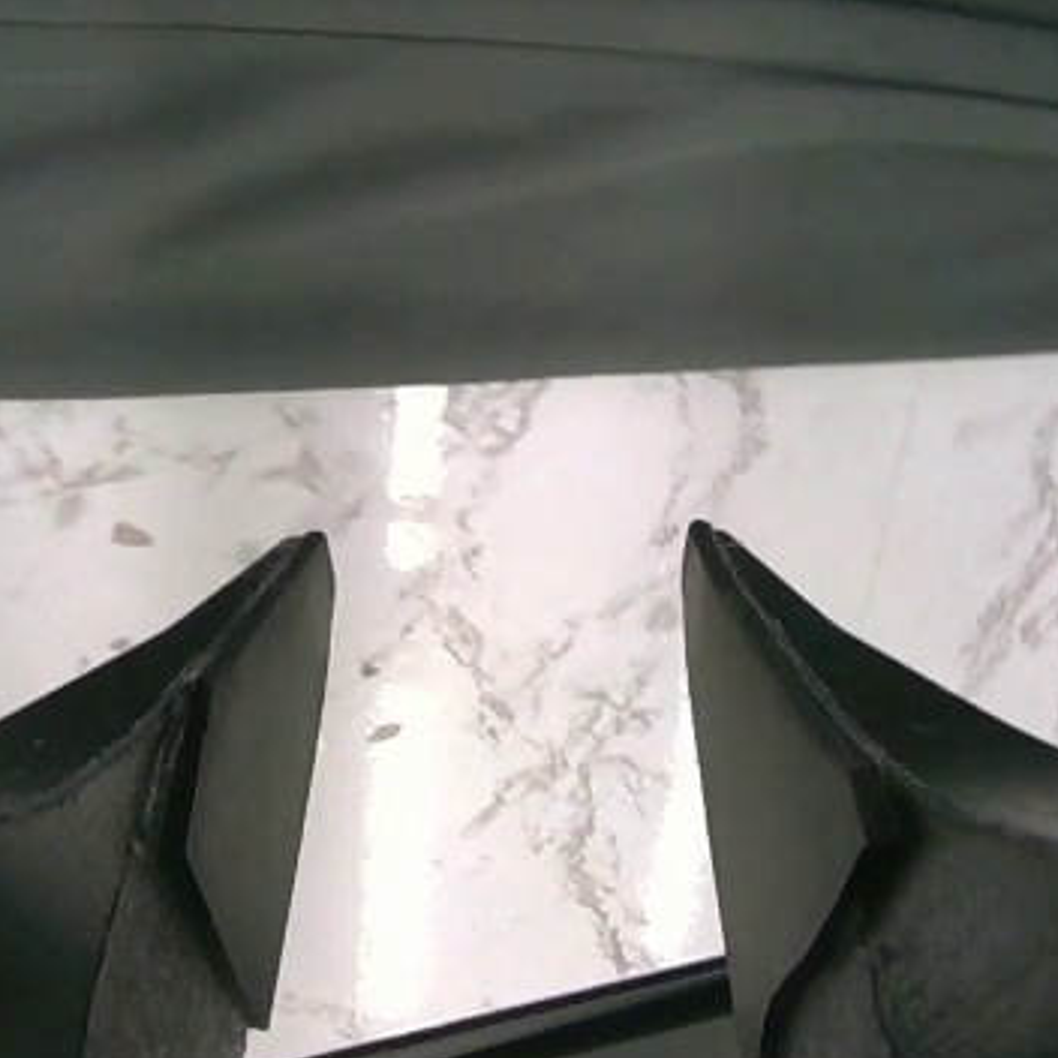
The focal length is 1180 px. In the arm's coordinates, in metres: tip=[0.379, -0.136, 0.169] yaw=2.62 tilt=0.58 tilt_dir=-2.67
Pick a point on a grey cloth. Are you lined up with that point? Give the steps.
Grey cloth: at (151, 34)
Spot straight below the gripper: (291, 250)
Gap right in the picture ≈ -0.027 m
Gap up in the picture ≈ 0.051 m
Picture right, in the arm's axes = (cos(yaw), sin(yaw)) = (cos(2.62), sin(2.62)) = (-0.867, 0.498)
Picture up, in the arm's axes = (-sin(yaw), cos(yaw)) = (-0.498, -0.867)
Move = gap right · picture right + gap up · picture up = -0.027 · (-0.867, 0.498) + 0.051 · (-0.498, -0.867) = (-0.002, -0.058) m
Goal = tip + move = (0.379, -0.136) + (-0.002, -0.058) = (0.377, -0.194) m
Length of the move = √((-0.002)² + (-0.058)²) = 0.058 m
Lined up (within 0.02 m)? 0.058 ≥ 0.02, so no
